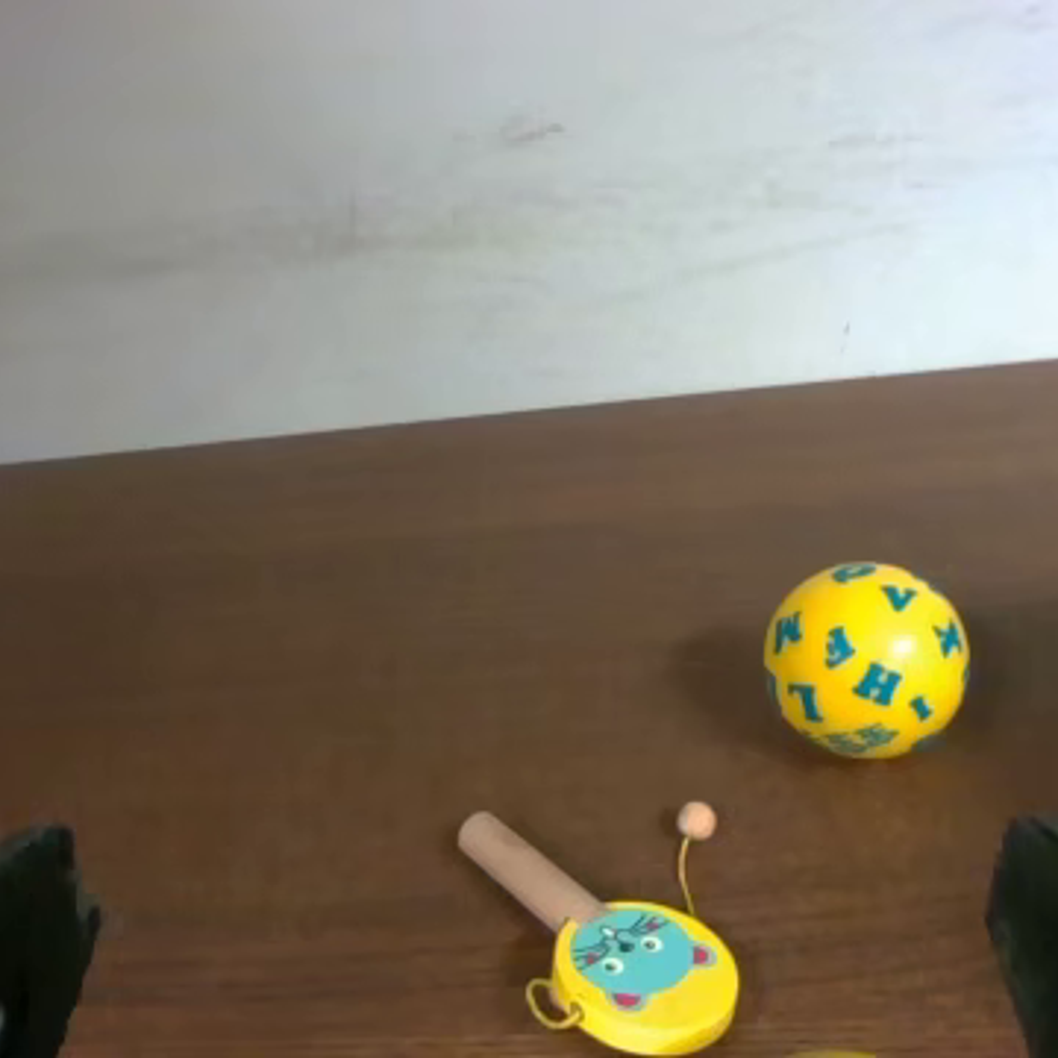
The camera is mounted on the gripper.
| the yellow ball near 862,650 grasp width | 67 millimeters |
